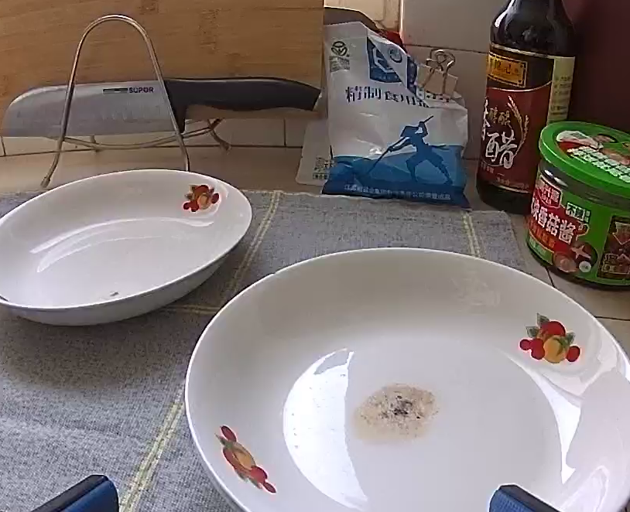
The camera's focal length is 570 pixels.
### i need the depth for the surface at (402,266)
284 mm

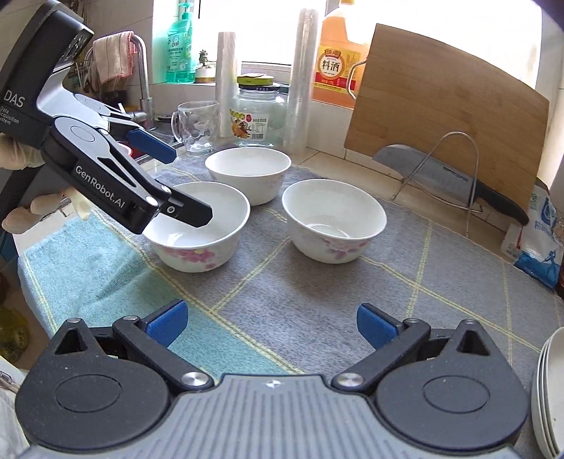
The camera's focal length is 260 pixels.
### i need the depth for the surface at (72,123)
109 mm

